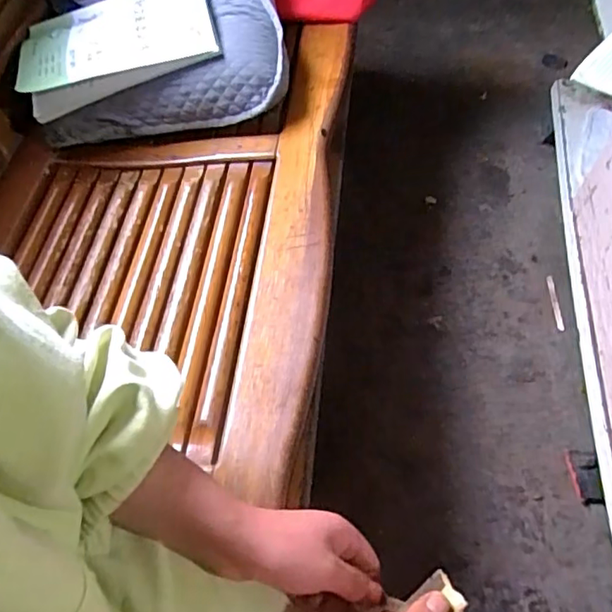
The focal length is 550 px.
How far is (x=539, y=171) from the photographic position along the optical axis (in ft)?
3.786

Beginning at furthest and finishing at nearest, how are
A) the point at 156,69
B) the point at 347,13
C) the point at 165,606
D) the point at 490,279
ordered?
the point at 490,279 > the point at 347,13 > the point at 156,69 > the point at 165,606

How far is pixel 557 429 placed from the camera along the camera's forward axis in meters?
0.889

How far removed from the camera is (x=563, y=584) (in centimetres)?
78.3

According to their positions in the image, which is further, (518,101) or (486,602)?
(518,101)

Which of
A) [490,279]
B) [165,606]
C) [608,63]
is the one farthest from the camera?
[490,279]

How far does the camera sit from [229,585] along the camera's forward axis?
0.413 m

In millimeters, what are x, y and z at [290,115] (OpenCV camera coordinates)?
(-24, -298, 838)

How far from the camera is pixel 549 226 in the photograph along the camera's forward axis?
3.589 ft

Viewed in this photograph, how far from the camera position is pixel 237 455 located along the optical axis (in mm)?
573

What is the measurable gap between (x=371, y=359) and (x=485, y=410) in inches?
7.77

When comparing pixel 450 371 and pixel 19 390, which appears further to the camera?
pixel 450 371

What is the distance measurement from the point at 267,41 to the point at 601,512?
84.5 centimetres

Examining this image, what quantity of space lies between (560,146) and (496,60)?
39.7cm

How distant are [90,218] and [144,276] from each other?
14.5 cm

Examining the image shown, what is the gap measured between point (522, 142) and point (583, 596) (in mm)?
850

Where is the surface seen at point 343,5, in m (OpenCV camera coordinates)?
(0.065, -0.512, 0.900)

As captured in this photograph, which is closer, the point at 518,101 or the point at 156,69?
the point at 156,69

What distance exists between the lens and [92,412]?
35.7 centimetres

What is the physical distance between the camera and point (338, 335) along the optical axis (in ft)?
3.123

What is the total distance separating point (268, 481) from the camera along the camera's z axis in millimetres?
559

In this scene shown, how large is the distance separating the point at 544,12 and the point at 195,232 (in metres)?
1.183

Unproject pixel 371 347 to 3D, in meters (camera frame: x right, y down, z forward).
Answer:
(0.112, 0.069, 0.954)
